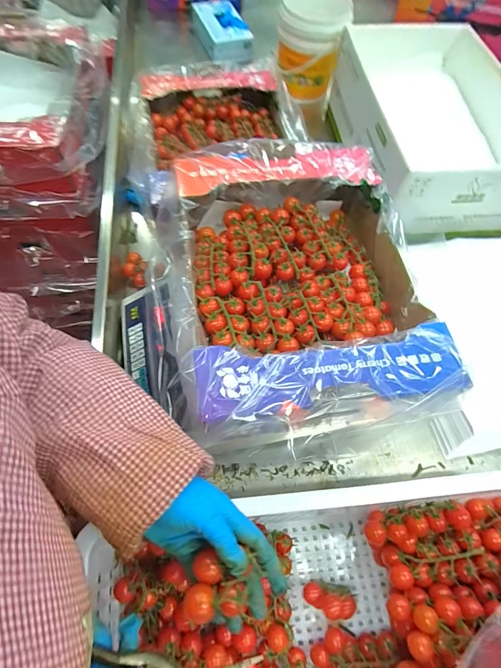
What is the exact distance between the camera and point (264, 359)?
40.1 centimetres

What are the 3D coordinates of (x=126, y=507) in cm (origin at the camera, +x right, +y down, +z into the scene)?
(-9.2, 12.9, 26.8)

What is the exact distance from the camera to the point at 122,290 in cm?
70.8

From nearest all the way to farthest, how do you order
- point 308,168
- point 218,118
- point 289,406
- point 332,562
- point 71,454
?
point 71,454
point 289,406
point 332,562
point 308,168
point 218,118

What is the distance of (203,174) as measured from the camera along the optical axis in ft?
1.809

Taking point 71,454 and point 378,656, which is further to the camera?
point 378,656

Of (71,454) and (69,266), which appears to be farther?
(69,266)

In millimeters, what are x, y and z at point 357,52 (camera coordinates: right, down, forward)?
(246, -652, 909)

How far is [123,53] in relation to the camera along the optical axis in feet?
3.301

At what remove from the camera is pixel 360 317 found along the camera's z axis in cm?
48.6

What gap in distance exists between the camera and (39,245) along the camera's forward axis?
861 millimetres

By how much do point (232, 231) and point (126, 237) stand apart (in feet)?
1.014

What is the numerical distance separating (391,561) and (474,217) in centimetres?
64.1

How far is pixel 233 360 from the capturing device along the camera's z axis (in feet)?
1.311

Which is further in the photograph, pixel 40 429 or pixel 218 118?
pixel 218 118

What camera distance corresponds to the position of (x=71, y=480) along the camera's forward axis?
28.4cm

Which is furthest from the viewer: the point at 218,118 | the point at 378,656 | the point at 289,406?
the point at 218,118

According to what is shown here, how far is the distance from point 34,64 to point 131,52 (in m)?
0.275

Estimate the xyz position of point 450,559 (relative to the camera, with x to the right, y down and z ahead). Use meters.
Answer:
(0.233, 0.264, 0.432)

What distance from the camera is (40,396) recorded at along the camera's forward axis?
11.62 inches

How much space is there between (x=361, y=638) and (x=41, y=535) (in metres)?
0.426

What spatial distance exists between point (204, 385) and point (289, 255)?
24.0 cm

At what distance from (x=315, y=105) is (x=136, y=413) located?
1037 millimetres
